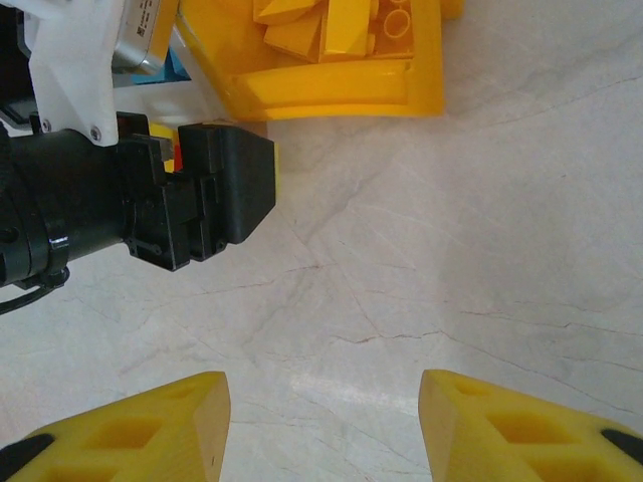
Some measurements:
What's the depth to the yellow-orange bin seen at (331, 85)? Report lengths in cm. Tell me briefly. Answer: 18.7 centimeters from the camera.
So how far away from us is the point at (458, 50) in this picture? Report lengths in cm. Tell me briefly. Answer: 20.0 centimeters from the camera.
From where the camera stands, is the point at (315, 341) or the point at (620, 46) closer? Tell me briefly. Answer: Should be the point at (620, 46).
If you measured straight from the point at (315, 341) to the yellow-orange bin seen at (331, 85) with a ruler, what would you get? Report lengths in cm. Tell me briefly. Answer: Roughly 15.5 centimeters.
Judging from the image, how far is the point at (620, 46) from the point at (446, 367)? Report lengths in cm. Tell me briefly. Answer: approx 17.2 centimeters
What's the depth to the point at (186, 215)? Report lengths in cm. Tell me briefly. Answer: Around 17.5 centimeters.
